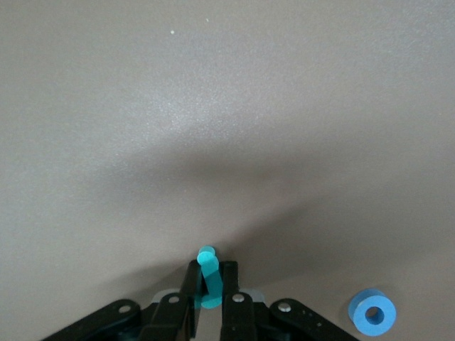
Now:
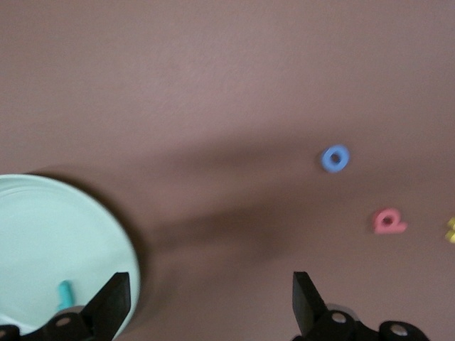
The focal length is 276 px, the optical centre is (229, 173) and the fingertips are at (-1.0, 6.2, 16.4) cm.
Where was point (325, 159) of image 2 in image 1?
[358, 314]
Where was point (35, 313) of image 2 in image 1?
out of view
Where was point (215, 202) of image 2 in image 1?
out of view
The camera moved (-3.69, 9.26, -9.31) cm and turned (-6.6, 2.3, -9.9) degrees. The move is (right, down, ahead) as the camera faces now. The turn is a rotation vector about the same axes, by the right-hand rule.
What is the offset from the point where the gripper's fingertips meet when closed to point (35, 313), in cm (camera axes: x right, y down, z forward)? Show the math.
Same point in image 1: out of view, so can't triangulate
Estimated depth ≈ 28.2 cm
Right of the camera ≈ -20.0 cm
Down from the camera ≈ 14.5 cm
From the fingertips = (right, down, depth) − fingertips = (-20.0, 14.5, 28.2) − (-1.0, 6.2, 16.4) = (-19.0, 8.3, 11.8) cm
If I closed now, would that point be between the fingertips? no
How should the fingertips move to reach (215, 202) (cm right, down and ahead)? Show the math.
Same point in image 1: out of view, so can't triangulate
Estimated depth ≈ 27.3 cm
Right of the camera = (x − centre x) × depth ÷ focal length = (215 − 229) × 27.3 ÷ 276 = -1.4 cm
Down from the camera = (y − centre y) × depth ÷ focal length = (202 − 173) × 27.3 ÷ 276 = 2.9 cm
From the fingertips = (right, down, depth) − fingertips = (-1.4, 2.9, 27.3) − (-1.0, 6.2, 16.4) = (-0.4, -3.3, 10.9) cm
If I closed now, would that point be between the fingertips? no
